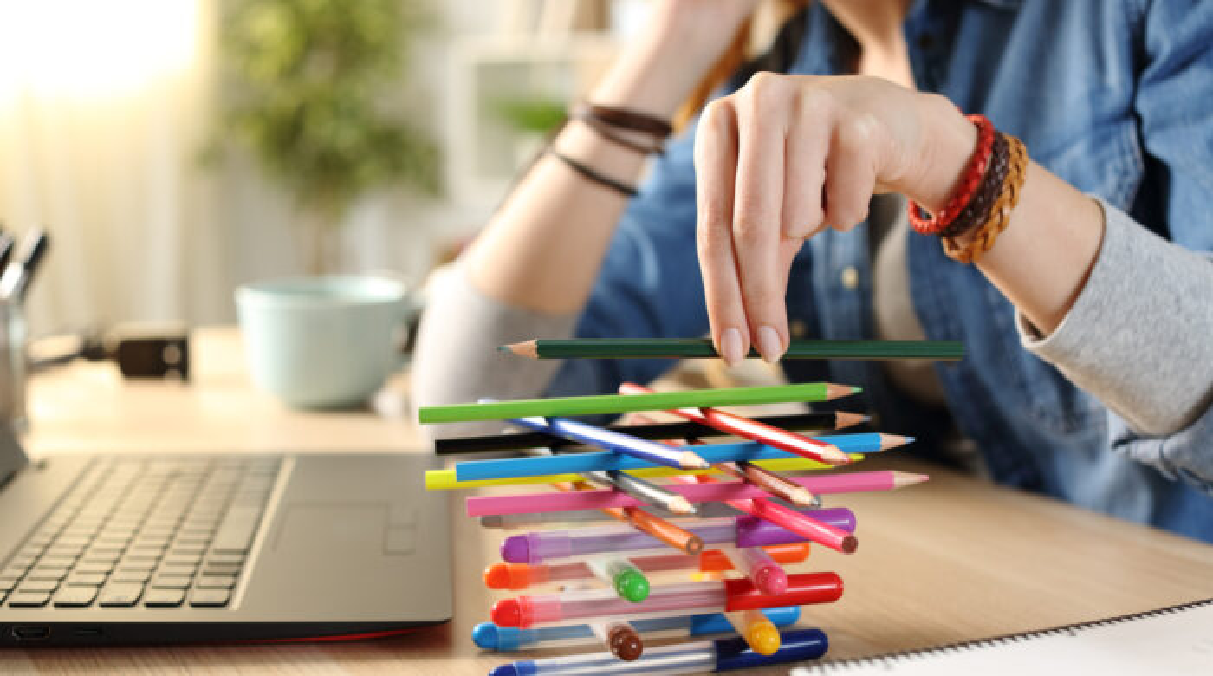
Set the gripper width for the green colored pencil at x=709, y=352: how wide is it, in metres?
~0.006 metres
Before I go further, how long is the green colored pencil at x=709, y=352, in metres?
~0.179 metres
What's the span of the blue colored pencil at x=633, y=461 along its longest direction, in metres?
~0.170 metres
Hey, how wide's the pink colored pencil at x=687, y=493, in metres?
~0.006 metres
To grasp the red colored pencil at x=756, y=430, what opening width is needed, in metres?
~0.007 metres
What's the span of the pink colored pencil at x=687, y=493 along its longest direction, in metres?
~0.175 metres
What is the maximum extent of the purple pen at x=640, y=539, in metres?
~0.137 metres
